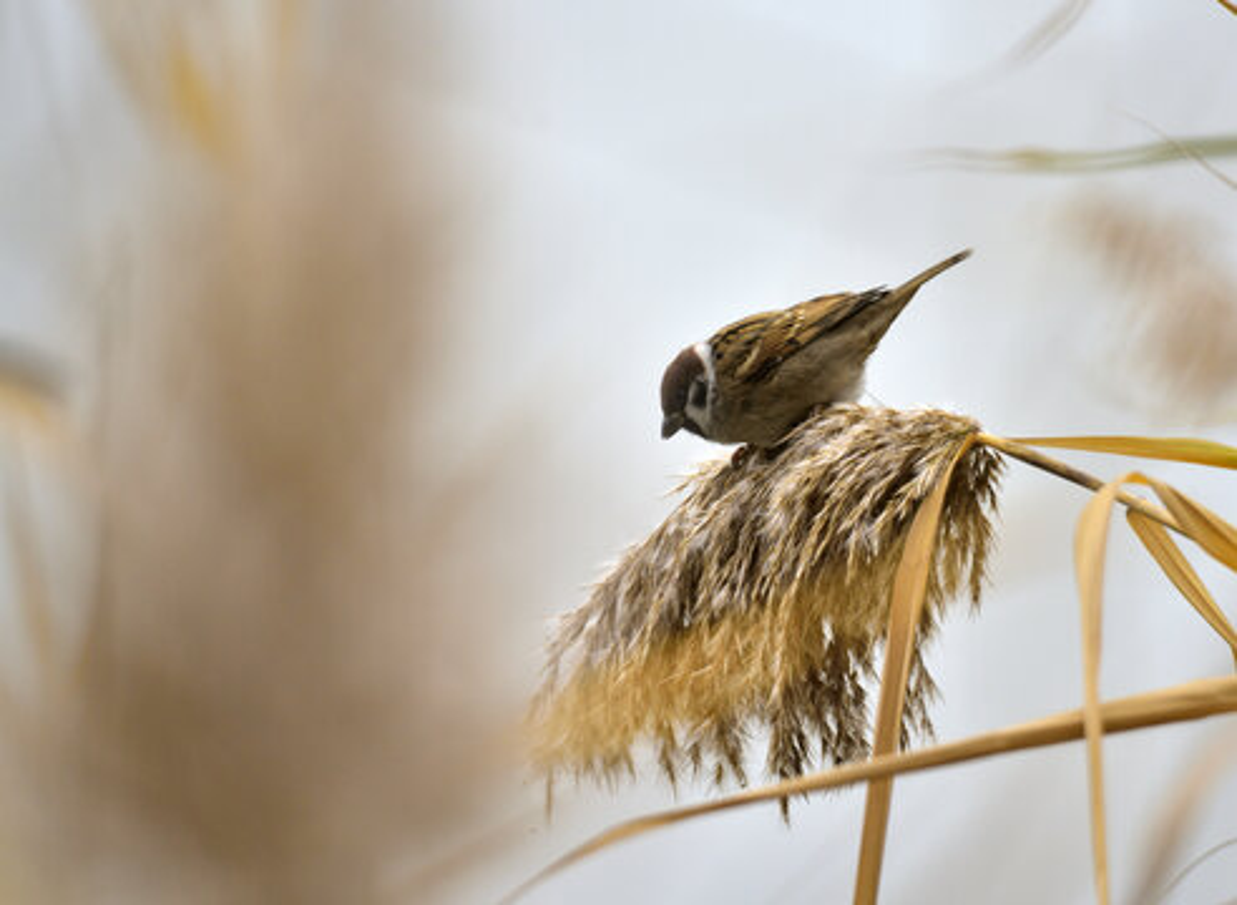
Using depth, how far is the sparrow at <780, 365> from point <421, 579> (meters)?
0.367 meters.
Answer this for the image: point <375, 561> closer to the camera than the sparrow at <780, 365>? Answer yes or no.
Yes.
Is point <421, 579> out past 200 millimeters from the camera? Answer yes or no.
Yes.
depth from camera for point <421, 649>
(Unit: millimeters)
332 millimeters.
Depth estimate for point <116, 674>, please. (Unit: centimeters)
32.8 centimeters.
